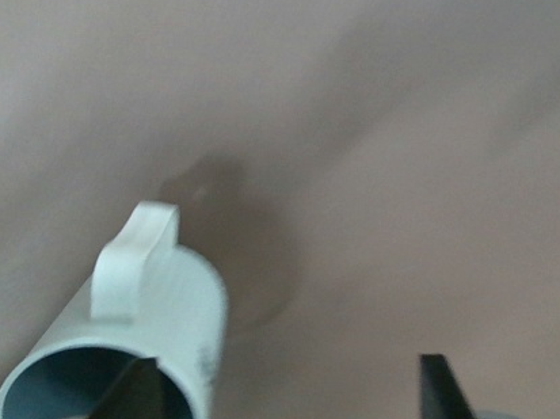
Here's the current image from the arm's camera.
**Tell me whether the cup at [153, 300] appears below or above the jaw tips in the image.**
above

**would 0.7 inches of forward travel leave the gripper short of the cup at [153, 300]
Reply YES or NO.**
YES

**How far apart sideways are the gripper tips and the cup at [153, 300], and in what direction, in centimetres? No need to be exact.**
left: 6 centimetres

